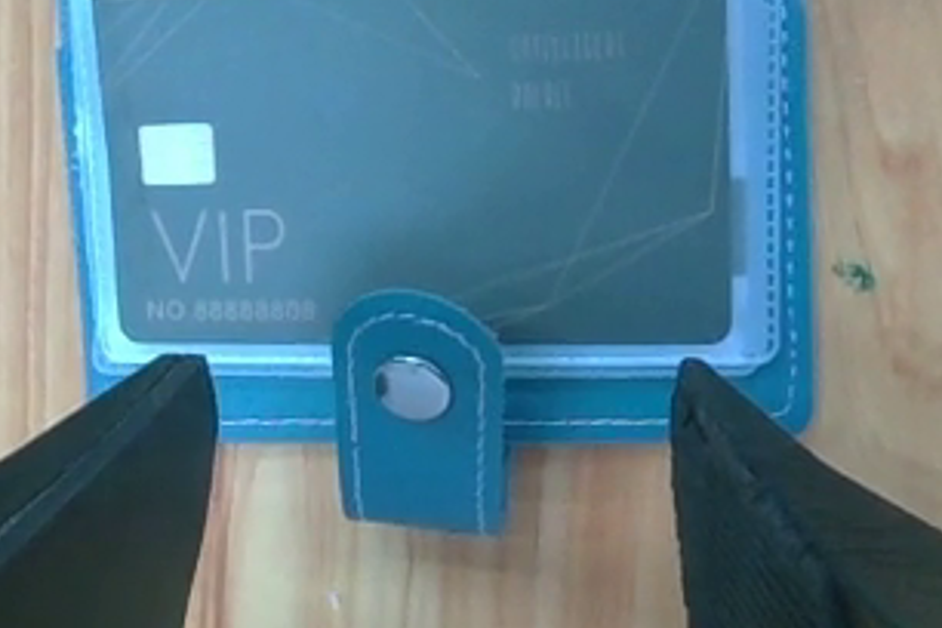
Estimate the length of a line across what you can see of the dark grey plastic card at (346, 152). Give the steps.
True span ≈ 8.5 cm
Edge pixels: (108, 163), (729, 135)
Span in the image = √((729 − 108)² + (163 − 135)²) = 622 px
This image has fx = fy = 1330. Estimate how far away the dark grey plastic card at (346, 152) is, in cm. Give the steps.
Distance = focal length × true span / span in the image = 1330 × 8.5 / 622 = 18.2 cm
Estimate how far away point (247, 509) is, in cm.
19.8
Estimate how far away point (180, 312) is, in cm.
18.5
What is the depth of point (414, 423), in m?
0.16
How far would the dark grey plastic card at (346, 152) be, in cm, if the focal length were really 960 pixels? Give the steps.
Distance = focal length × true span / span in the image = 960 × 8.5 / 622 = 13.1 cm
